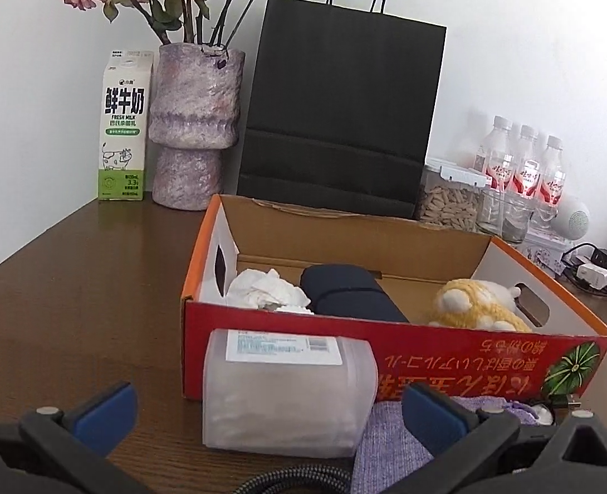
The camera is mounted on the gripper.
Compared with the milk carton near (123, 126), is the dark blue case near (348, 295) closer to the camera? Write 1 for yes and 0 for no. 1
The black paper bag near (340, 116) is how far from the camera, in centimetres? 55.7 cm
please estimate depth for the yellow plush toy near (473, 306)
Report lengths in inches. 12.6 in
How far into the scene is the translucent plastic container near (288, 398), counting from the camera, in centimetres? 18.8 cm
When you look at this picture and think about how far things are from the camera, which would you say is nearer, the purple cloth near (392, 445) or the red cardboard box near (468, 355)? The purple cloth
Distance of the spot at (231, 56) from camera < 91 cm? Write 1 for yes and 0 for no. 1
